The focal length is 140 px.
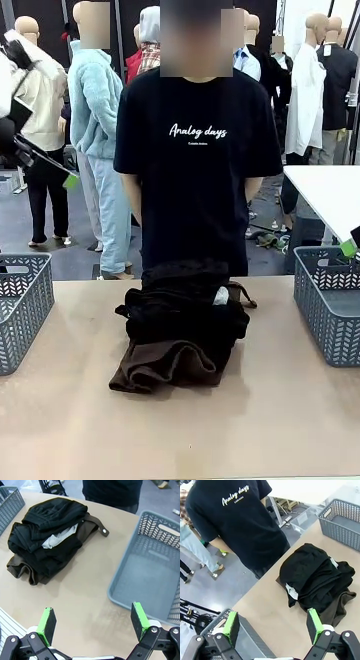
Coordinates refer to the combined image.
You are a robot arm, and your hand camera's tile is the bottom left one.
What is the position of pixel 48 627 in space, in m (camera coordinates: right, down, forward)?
(-0.037, 0.050, 0.110)

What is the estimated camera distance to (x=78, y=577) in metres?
0.46

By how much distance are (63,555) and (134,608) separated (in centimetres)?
30.1

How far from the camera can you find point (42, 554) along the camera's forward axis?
35.7 centimetres

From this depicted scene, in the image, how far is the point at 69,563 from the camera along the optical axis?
48.6 cm

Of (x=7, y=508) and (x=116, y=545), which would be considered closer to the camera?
(x=116, y=545)

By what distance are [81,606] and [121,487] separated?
55.8cm

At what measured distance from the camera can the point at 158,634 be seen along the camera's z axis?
0.273 feet

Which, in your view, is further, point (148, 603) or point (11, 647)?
point (148, 603)

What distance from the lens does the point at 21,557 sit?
427 mm

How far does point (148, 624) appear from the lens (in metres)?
0.10

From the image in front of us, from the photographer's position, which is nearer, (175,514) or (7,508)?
(7,508)

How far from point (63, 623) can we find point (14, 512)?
0.61m

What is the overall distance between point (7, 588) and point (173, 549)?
2.216 feet

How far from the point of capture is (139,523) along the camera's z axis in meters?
0.38

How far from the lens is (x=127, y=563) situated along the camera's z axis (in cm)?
45.4

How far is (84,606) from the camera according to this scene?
42.7 cm

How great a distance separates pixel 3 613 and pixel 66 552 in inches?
20.76

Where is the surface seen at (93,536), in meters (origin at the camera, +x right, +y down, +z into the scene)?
(0.014, -0.127, 0.511)

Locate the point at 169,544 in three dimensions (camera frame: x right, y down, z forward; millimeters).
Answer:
(297, -99, 448)

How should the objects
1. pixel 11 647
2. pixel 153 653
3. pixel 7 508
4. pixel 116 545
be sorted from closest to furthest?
pixel 11 647
pixel 153 653
pixel 116 545
pixel 7 508

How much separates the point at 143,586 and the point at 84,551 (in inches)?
9.43

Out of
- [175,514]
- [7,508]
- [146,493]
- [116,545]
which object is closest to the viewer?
[116,545]
